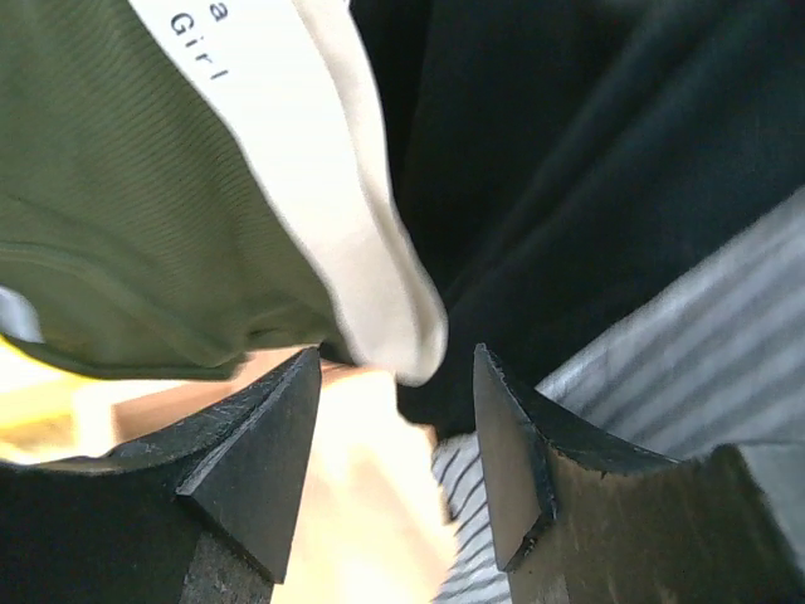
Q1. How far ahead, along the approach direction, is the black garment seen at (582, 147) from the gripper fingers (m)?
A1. 0.020 m

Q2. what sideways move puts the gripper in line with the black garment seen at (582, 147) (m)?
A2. 0.045 m to the right

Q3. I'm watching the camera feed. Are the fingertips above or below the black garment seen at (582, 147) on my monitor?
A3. below

